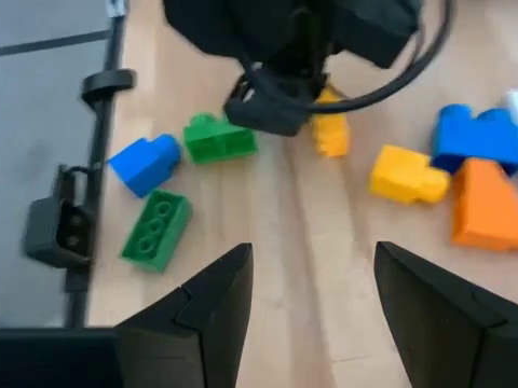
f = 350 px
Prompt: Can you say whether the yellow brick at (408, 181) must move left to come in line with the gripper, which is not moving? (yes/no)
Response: yes

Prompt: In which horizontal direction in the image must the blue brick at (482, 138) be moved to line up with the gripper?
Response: left

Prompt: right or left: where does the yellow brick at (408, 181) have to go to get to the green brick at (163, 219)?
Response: left

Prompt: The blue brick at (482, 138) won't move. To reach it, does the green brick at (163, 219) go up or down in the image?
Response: up

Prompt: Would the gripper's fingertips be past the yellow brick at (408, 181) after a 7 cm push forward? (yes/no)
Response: no

